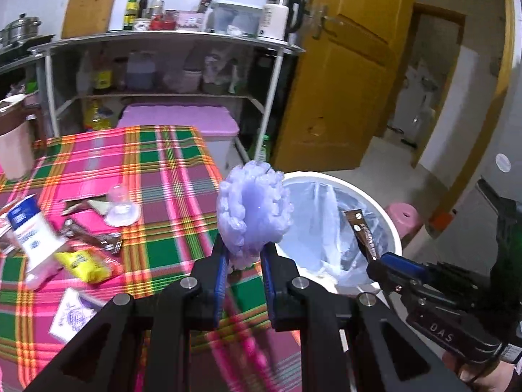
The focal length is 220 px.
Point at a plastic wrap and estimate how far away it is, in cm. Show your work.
Position in the image: (253, 205)
Edge pixels: (241, 166), (263, 246)
Span in pixels = √((263 − 241)² + (246 − 166)²) = 83 px
Actual span ≈ 4.4 cm
Distance = focal length × actual span / span in pixels = 220 × 4.4 / 83 = 11.7 cm
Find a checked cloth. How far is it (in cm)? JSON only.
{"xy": [169, 173], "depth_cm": 33.6}
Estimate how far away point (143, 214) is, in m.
0.261
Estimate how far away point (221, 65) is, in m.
1.044
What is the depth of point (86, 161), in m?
0.317
